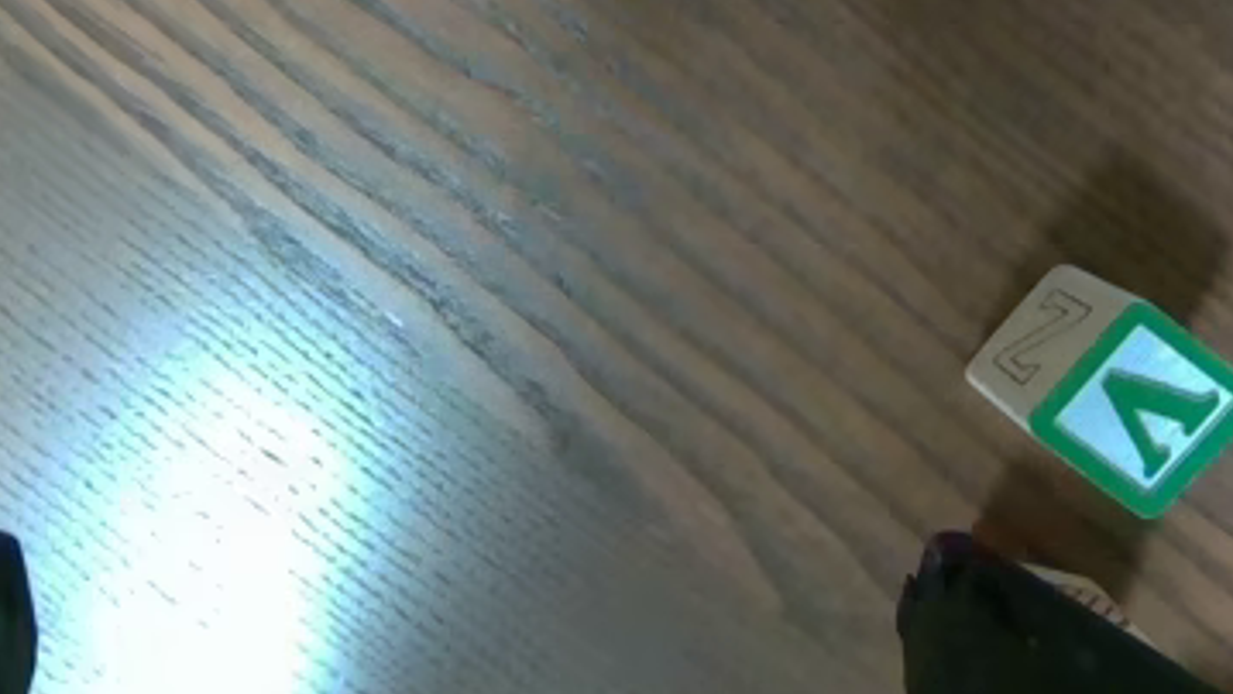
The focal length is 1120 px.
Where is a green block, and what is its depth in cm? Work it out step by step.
Pixel: (1155, 403)
Edge pixels: (1088, 477), (1201, 347)
Span in the image = sqrt((1201 - 1088)**2 + (477 - 347)**2) = 172 px
Real span ~ 3.0 cm
Distance = focal length * real span / span in the image = 1120 * 3.0 / 172 = 19.5 cm
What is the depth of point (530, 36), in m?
0.223
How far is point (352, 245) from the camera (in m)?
0.233
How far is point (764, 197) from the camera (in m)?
0.225
